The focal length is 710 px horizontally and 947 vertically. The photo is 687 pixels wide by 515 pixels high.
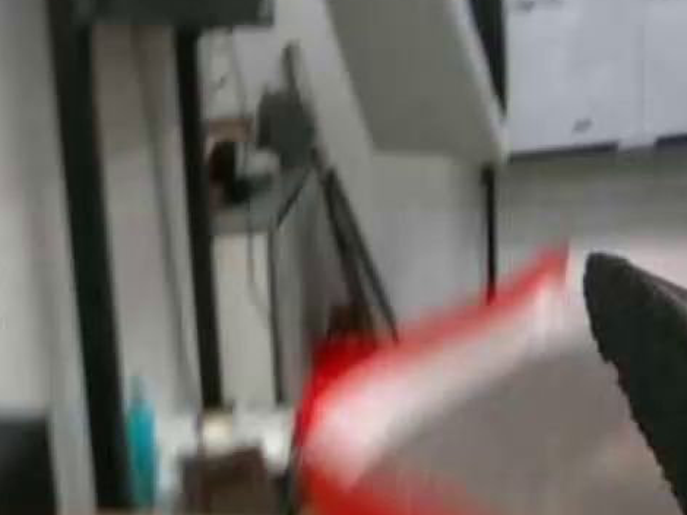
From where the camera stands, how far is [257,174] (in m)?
2.209

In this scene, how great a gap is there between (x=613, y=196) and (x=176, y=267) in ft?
6.618

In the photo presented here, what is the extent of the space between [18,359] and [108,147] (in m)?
0.280

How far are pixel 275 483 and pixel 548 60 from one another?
6.141 ft

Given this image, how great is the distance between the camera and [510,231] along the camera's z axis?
290.3 cm

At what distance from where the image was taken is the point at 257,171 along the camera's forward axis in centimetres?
221.1

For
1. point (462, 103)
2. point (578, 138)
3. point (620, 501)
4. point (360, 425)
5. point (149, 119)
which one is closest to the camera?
point (360, 425)

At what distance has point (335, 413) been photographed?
26.2cm

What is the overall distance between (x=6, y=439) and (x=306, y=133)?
82.81 inches

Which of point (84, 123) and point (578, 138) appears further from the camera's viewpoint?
point (578, 138)

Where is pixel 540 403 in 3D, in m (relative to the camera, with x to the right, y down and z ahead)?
(0.085, 0.048, 0.330)

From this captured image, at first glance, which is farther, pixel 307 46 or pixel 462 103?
pixel 307 46

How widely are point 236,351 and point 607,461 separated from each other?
150.9 cm

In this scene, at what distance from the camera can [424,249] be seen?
297.1 cm

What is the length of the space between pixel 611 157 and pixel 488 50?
4.561 feet

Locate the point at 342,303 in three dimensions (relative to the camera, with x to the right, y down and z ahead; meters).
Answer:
(-0.017, 0.141, 2.966)

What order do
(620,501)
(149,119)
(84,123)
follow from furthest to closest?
(149,119) → (84,123) → (620,501)

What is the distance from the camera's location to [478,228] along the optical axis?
2.936 metres

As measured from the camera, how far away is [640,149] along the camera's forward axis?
2.808m

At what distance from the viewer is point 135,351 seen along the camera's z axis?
109.6 cm

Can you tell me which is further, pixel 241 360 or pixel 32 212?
pixel 241 360

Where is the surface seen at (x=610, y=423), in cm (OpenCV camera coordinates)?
(11.9, 5.7, 34.3)

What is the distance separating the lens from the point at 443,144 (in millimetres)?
1787
